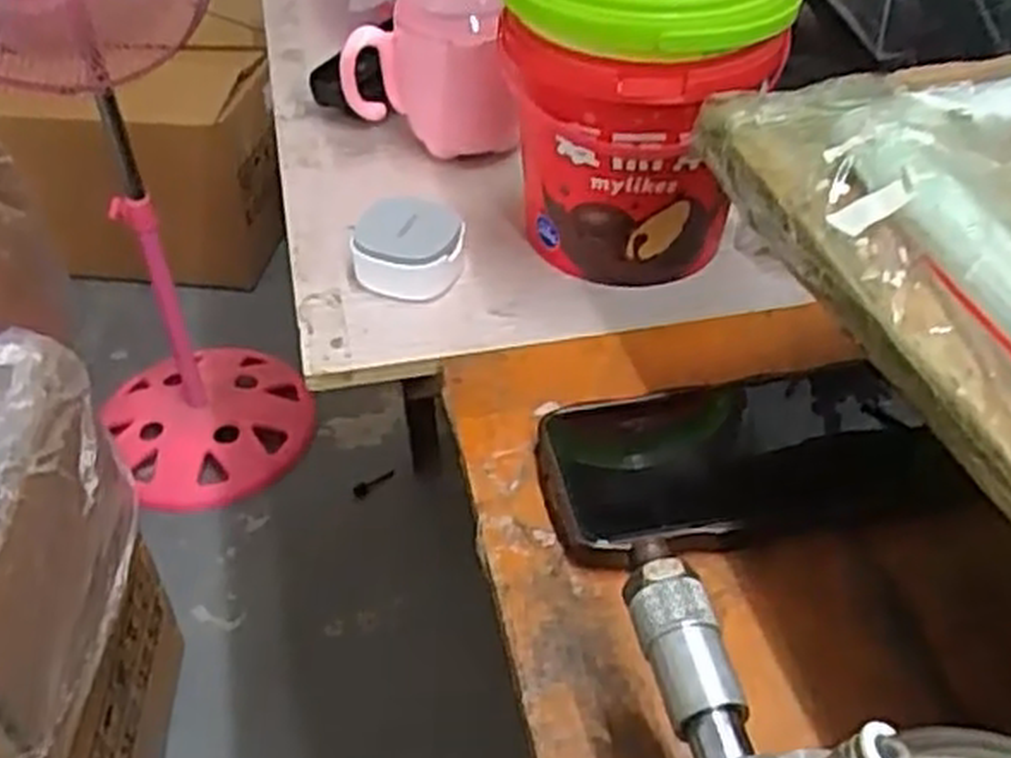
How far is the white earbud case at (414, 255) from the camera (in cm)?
53.2
